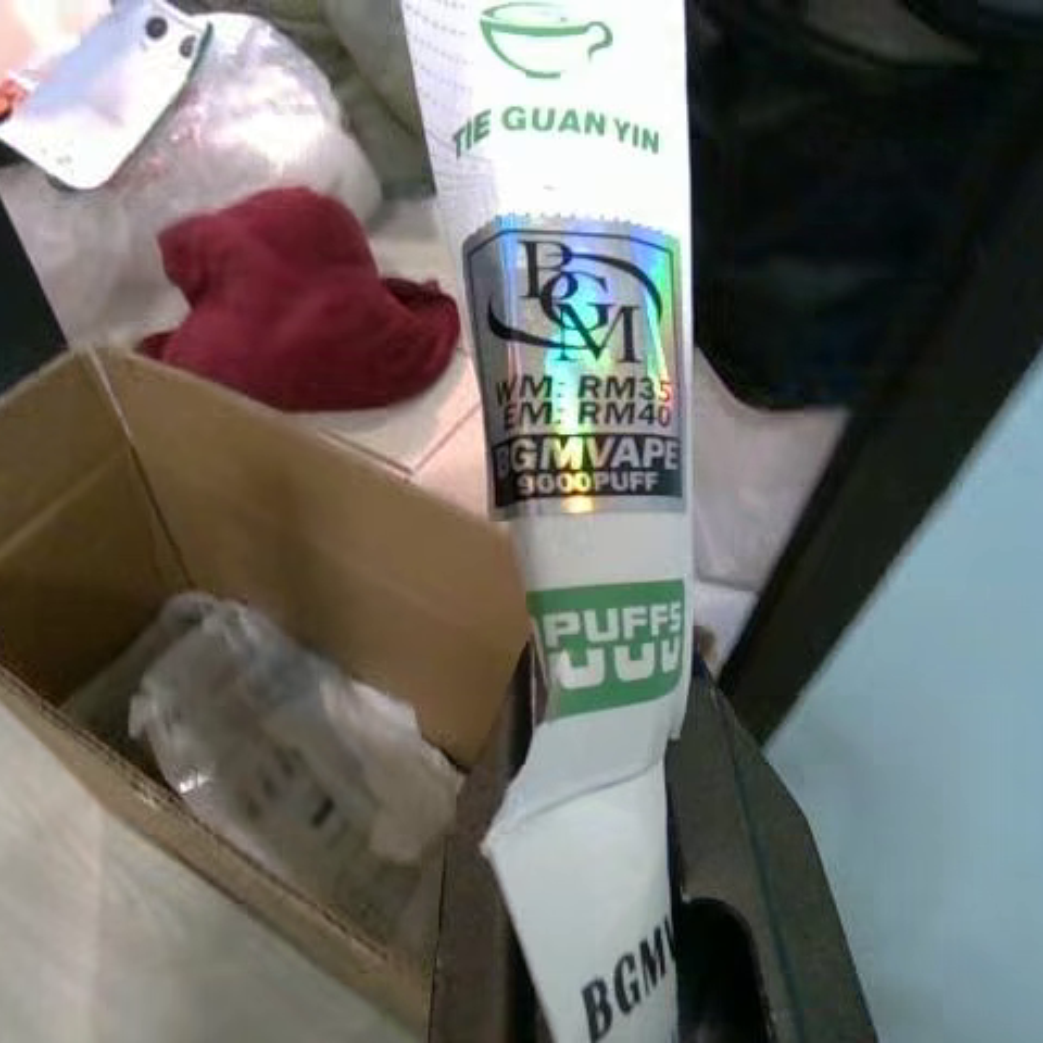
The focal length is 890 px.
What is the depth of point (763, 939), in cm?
6.5
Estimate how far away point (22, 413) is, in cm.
52.1
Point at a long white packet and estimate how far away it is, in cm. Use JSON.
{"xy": [553, 103], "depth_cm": 6.6}
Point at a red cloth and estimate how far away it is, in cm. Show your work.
Pixel: (296, 324)
Endpoints: (159, 244), (447, 361)
Apparent span = sqrt((447 - 159)^2 + (361 - 244)^2) = 311 px
Real span: about 35.9 cm
Depth = focal length * real span / apparent span = 890 * 35.9 / 311 = 102.7 cm
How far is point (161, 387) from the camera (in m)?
0.523
